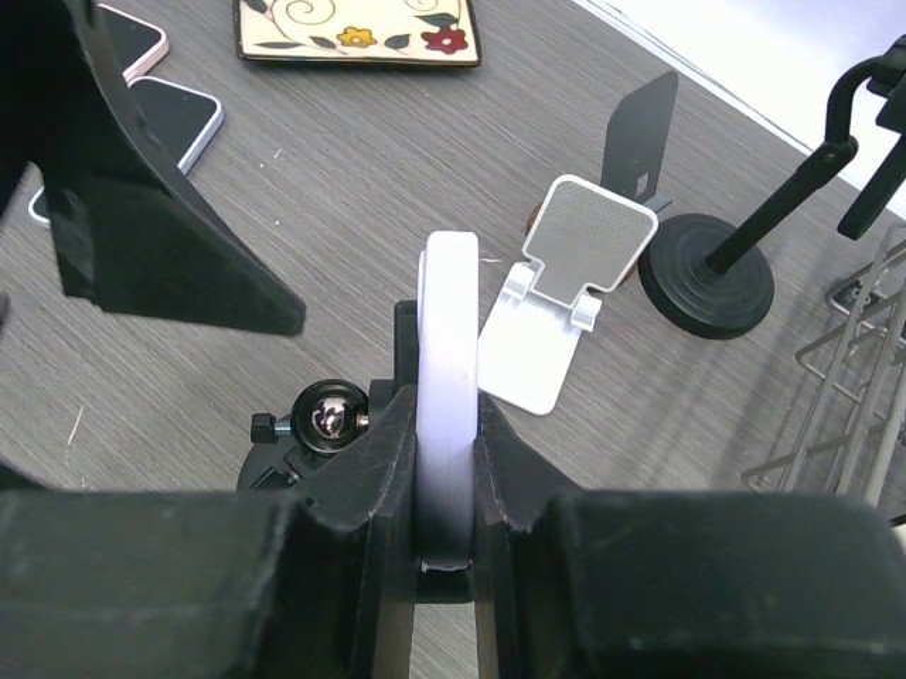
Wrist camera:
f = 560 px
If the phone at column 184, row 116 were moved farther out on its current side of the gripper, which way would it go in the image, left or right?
Left
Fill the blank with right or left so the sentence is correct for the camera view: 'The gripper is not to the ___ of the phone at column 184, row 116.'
Left
